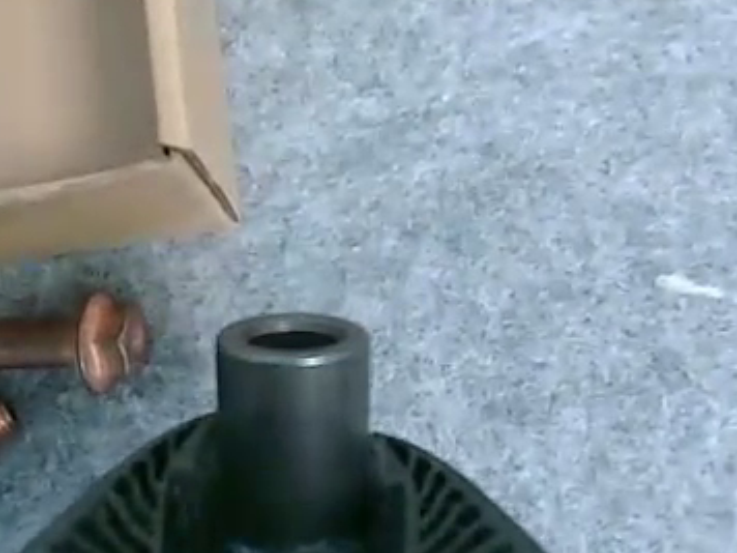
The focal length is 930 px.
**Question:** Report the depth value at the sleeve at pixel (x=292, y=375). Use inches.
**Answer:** I'd estimate 4 inches.

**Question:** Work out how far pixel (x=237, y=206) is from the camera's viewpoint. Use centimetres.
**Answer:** It's 19 centimetres away.

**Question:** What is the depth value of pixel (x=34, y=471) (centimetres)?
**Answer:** 19 centimetres.

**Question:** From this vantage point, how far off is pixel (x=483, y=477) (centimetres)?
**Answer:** About 19 centimetres.

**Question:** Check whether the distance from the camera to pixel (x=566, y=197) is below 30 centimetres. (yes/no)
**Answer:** yes

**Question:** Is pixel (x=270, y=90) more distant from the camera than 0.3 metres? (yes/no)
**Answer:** no

